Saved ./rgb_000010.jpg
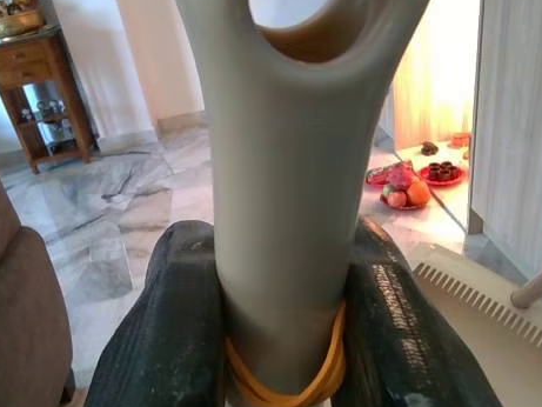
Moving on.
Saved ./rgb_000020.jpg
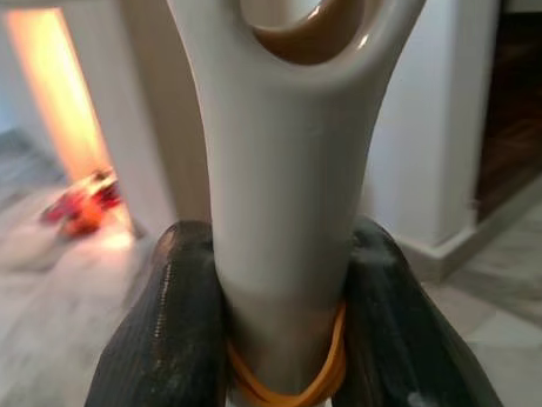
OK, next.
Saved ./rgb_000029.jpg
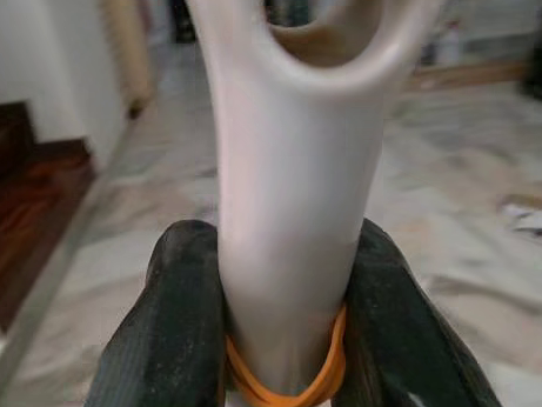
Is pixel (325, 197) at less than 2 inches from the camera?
No

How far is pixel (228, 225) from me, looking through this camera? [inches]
2.6 inches

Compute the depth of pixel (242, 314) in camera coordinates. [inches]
2.8 inches

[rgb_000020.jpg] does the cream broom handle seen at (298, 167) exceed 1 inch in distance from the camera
Yes

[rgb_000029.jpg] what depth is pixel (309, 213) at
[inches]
2.4 inches

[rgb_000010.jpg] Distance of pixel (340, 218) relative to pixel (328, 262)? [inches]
0.3 inches

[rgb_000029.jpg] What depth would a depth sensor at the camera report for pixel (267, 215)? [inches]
2.5 inches

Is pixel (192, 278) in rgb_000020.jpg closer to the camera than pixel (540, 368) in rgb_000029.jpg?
Yes

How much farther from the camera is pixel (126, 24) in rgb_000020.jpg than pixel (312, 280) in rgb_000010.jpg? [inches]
34.5 inches

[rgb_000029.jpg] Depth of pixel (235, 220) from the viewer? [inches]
2.6 inches

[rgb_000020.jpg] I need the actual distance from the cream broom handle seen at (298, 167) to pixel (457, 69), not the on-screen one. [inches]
39.3 inches

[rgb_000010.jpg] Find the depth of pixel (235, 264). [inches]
2.6 inches

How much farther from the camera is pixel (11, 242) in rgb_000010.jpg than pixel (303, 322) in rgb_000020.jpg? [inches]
33.0 inches

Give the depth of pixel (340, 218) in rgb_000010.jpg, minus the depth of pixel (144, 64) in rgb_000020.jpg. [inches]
-36.2 inches

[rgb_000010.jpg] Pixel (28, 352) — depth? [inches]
33.9 inches

